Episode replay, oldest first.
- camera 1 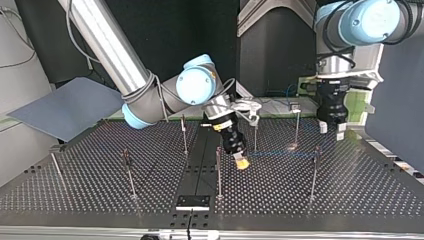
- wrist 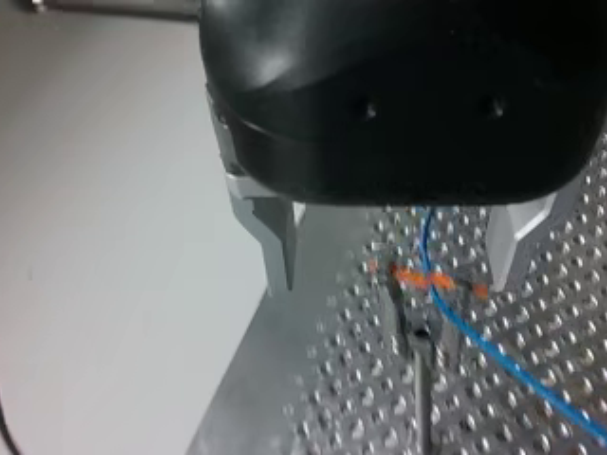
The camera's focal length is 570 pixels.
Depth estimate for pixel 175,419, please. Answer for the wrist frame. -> 358 millimetres.
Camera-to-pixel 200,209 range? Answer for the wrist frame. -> 480 millimetres.
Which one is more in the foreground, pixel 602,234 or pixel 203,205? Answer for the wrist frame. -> Pixel 602,234.
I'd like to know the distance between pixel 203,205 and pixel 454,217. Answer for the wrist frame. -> 204 millimetres.
